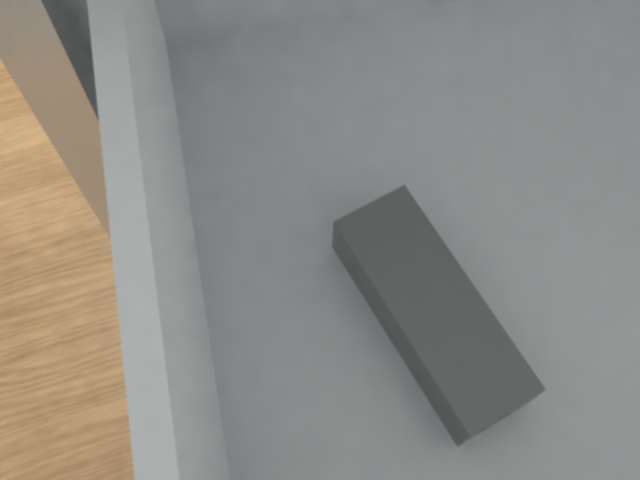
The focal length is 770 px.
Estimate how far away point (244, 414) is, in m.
0.257
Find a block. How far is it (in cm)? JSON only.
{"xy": [434, 315], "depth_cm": 24.8}
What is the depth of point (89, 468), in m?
0.575
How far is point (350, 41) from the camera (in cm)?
31.7
